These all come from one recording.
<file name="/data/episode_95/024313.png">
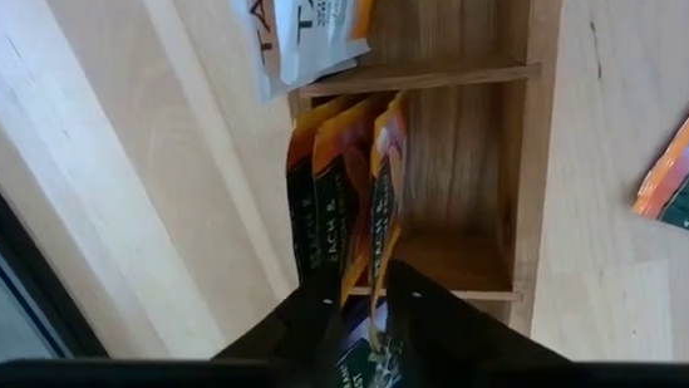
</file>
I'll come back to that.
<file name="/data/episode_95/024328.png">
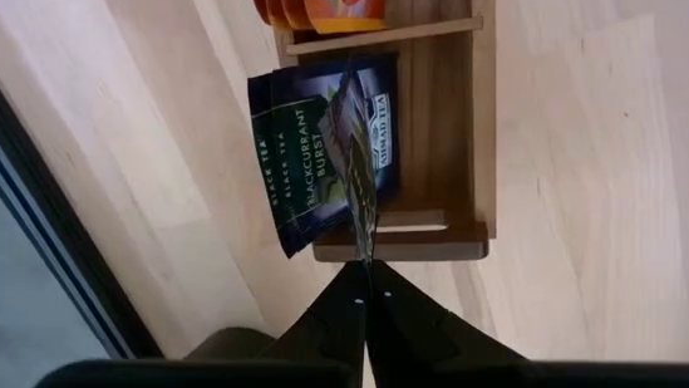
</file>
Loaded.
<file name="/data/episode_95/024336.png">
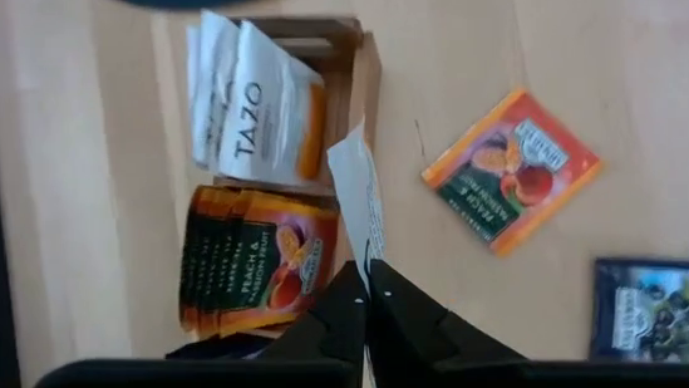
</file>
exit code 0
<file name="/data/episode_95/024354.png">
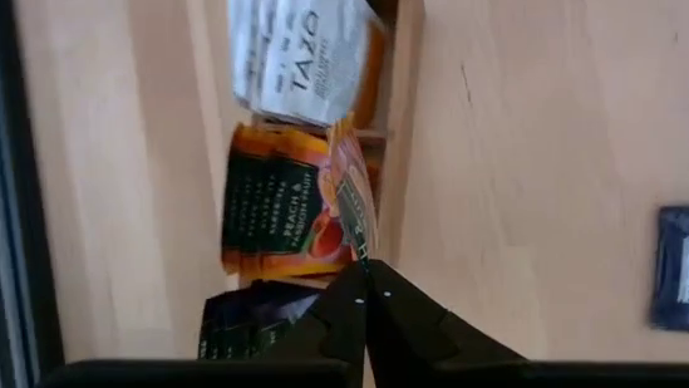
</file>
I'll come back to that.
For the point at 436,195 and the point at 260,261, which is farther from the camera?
I think the point at 436,195.
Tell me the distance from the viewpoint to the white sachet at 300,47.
Around 7 in.
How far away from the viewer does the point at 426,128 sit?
9 in.
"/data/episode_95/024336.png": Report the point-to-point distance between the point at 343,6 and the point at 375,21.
The distance is about 1 in.
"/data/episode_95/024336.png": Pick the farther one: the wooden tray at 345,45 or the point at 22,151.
The point at 22,151, by depth.
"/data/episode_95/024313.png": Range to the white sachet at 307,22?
Depth: 4 in.
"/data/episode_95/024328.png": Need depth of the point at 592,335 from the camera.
Depth: 9 in.
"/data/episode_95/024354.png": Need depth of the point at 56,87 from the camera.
Somewhere near 12 in.
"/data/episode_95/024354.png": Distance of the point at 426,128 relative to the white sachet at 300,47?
Roughly 4 in.
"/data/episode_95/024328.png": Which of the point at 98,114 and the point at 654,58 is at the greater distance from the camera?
The point at 98,114, it's more distant.
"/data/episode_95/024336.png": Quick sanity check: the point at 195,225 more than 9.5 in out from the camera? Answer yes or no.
No
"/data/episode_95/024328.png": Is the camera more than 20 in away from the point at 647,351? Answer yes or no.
No
